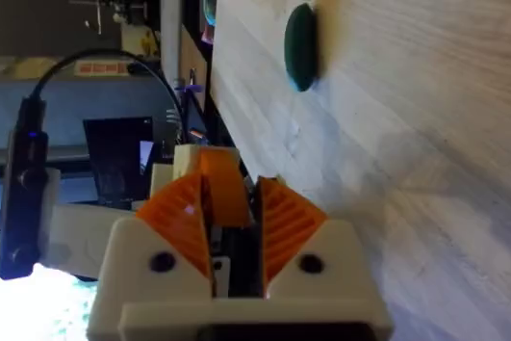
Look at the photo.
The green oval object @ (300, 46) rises 27 millimeters from the work surface.
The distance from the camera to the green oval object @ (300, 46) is 377 millimeters.
